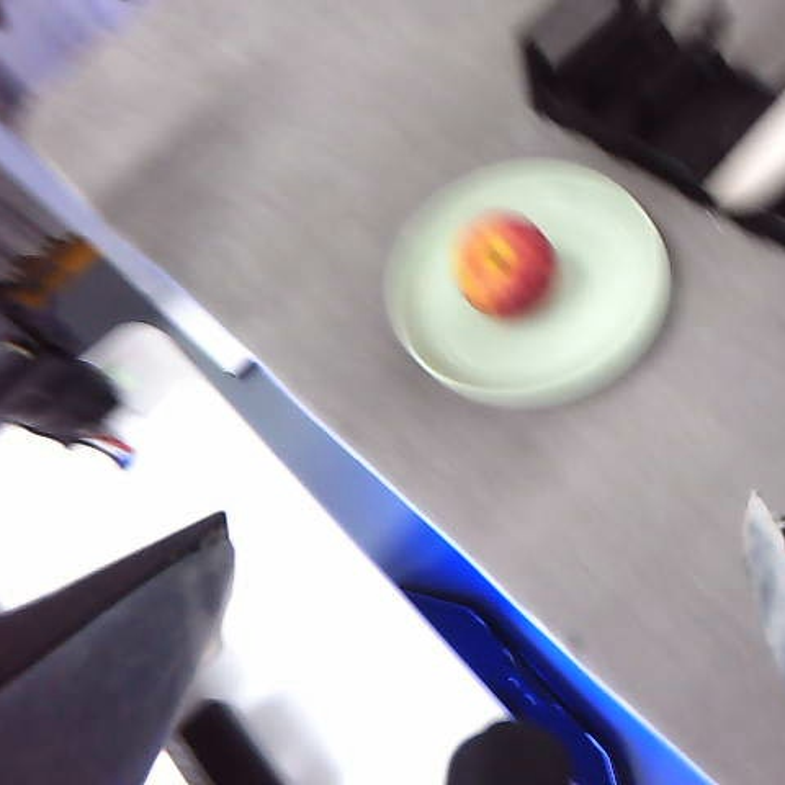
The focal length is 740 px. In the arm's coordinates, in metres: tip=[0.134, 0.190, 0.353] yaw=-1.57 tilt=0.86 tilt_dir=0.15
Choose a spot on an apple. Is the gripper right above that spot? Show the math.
Apple: at (504, 264)
Going straight down, the gripper lands at: (583, 698)
Offset right in the image: about -0.038 m
Offset up in the image: about 0.263 m
Image right, in the arm's axes = (cos(yaw), sin(yaw)) = (cos(-1.57), sin(-1.57)) = (0.001, -1.000)
Image up, in the arm's axes = (-sin(yaw), cos(yaw)) = (1.000, 0.001)
Move = offset right * image right + offset up * image up = -0.038 * (0.001, -1.000) + 0.263 * (1.000, 0.001) = (0.263, 0.038) m
Target = tip + move = (0.134, 0.190) + (0.263, 0.038) = (0.397, 0.228) m
Distance to move = sqrt(0.263^2 + 0.038^2) = 0.266 m
Lined up (within 0.02 m)? 0.266 >= 0.02, so no
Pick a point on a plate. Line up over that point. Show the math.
Plate: at (607, 311)
Going straight down, the gripper lands at: (583, 698)
Offset right in the image: about 0.029 m
Offset up in the image: about 0.259 m
Image right, in the arm's axes = (cos(yaw), sin(yaw)) = (cos(-1.57), sin(-1.57)) = (0.001, -1.000)
Image up, in the arm's axes = (-sin(yaw), cos(yaw)) = (1.000, 0.001)
Move = offset right * image right + offset up * image up = 0.029 * (0.001, -1.000) + 0.259 * (1.000, 0.001) = (0.259, -0.029) m
Target = tip + move = (0.134, 0.190) + (0.259, -0.029) = (0.393, 0.161) m
Distance to move = sqrt(0.259^2 + (-0.029)^2) = 0.261 m
Lined up already (within 0.02 m)? 0.261 >= 0.02, so no
